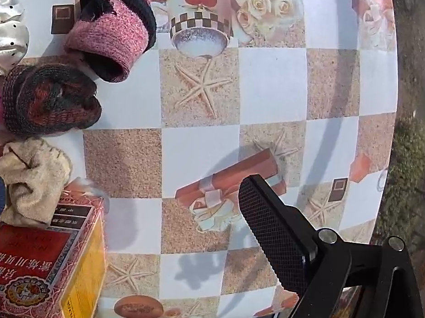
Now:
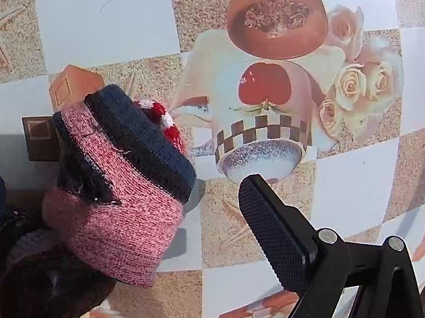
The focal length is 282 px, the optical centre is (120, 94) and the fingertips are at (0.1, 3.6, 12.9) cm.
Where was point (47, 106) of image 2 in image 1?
out of view
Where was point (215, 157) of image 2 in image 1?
[169, 34]
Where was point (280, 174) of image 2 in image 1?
[213, 53]
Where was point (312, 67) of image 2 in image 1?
out of view
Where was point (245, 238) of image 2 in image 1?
[192, 100]
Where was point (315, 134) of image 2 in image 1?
[235, 29]
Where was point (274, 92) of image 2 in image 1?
out of view
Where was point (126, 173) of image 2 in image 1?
[120, 4]
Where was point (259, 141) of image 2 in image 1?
[197, 27]
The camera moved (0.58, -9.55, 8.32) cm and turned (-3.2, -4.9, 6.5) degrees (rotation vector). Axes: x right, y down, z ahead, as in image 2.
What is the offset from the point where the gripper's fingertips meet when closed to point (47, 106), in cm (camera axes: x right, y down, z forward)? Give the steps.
Match in image 1: out of view, so can't triangulate
Estimated depth ≈ 14.1 cm
Right of the camera = (x - centre x) × depth / focal length = (47 - 120) × 14.1 / 282 = -3.6 cm
Down from the camera = (y - centre y) × depth / focal length = (106 - 94) × 14.1 / 282 = 0.6 cm
Offset = (right, down, depth) - fingertips = (-3.6, 0.6, 14.1) - (0.1, 3.6, 12.9) = (-3.7, -3.0, 1.2) cm
Between the fingers? no
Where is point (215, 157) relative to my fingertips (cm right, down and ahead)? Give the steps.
Match in image 1: (169, 34)
Lens distortion: small
Without the rotation = (169, 34) rotated by (3.2, 4.9, -6.5) degrees = (187, 9)
Shift in y = 9 - 157 = -148 px
Pixels from centre = 9 - 94 = -85 px
Depth = (focal length × move down - pixels from centre × move ahead) / shift = (282 × (-9.55) - (-85) × 8.32) / (-148) = (-2693.1 - (-707.2)) / (-148) = -1985.9 / (-148) = 13.4 cm
Right of the camera ≈ 4.8 cm
Down from the camera ≈ 3.2 cm
Offset = (right, down, depth) - fingertips = (4.8, 3.2, 13.4) - (0.1, 3.6, 12.9) = (4.7, -0.4, 0.5) cm
Between the fingers? maybe
